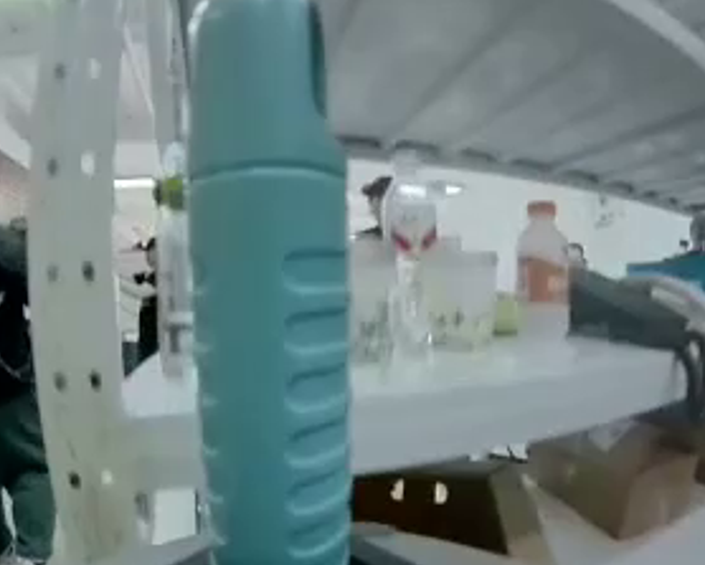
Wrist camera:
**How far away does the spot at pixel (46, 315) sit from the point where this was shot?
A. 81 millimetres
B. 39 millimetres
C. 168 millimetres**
C. 168 millimetres

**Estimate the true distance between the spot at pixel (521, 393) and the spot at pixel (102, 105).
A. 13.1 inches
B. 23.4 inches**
A. 13.1 inches

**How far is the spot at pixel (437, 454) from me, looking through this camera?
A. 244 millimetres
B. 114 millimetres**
A. 244 millimetres

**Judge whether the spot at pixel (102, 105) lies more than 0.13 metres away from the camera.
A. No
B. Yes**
B. Yes

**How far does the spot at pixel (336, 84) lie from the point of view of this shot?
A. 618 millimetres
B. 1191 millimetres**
A. 618 millimetres

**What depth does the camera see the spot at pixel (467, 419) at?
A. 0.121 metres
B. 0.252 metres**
B. 0.252 metres

